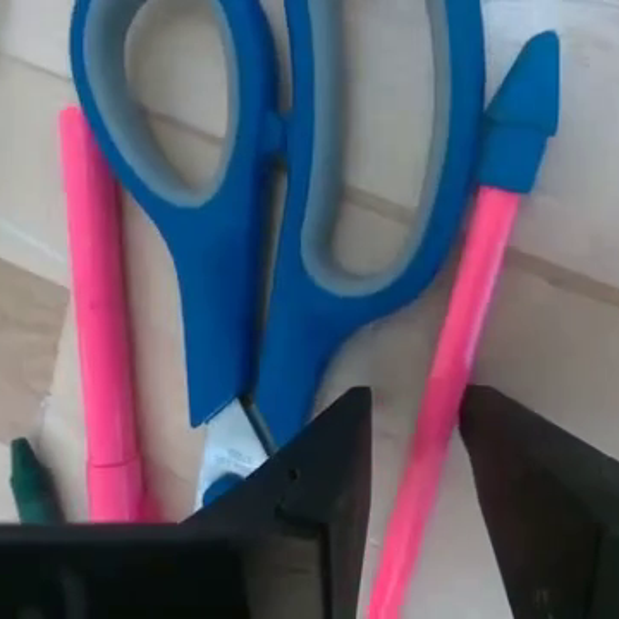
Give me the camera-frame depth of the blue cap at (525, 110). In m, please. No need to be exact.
0.09 metres
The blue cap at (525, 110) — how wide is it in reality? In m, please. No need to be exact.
0.01 metres
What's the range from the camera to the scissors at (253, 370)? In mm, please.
110 millimetres
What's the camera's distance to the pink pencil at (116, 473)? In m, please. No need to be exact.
0.12 metres
